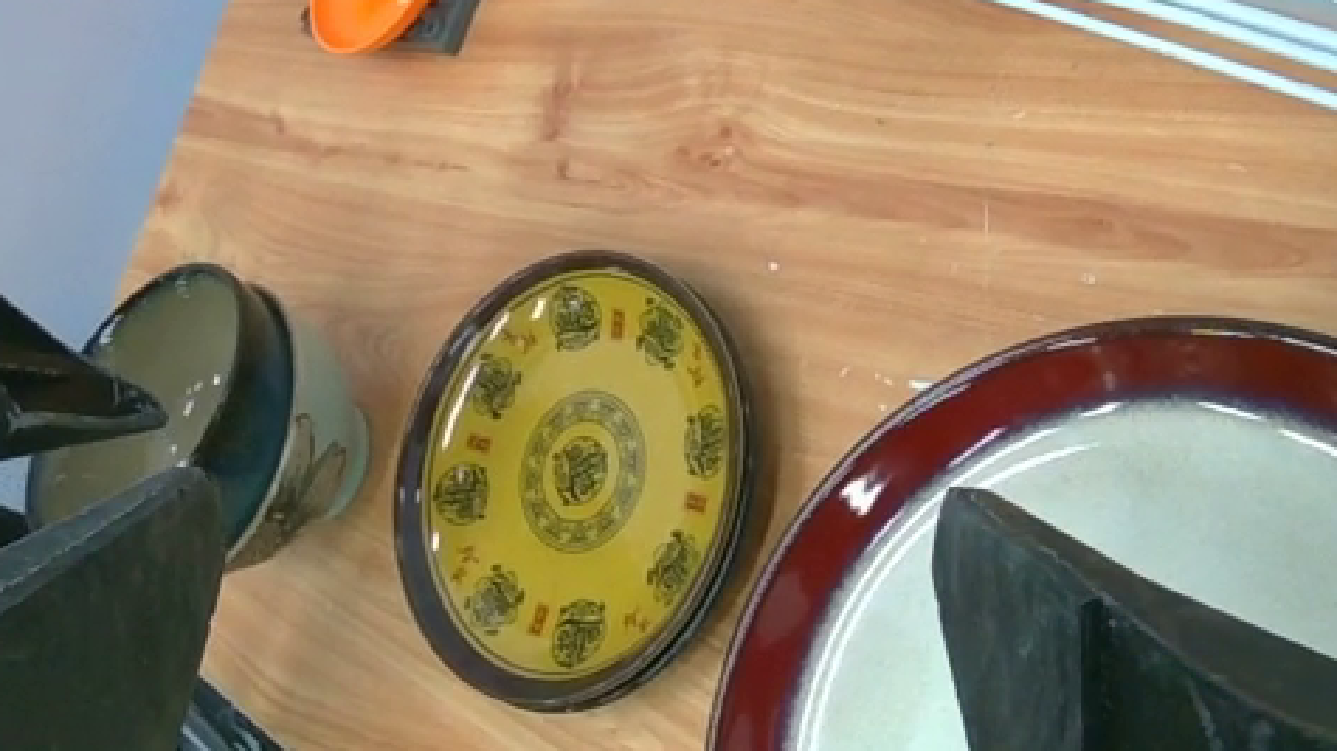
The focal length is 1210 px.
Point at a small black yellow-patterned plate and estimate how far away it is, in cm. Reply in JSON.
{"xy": [578, 468], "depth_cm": 40.9}
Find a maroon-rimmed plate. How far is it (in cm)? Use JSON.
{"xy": [1276, 468], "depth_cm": 23.8}
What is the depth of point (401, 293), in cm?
51.9
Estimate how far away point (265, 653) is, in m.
0.513
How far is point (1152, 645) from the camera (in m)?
0.088
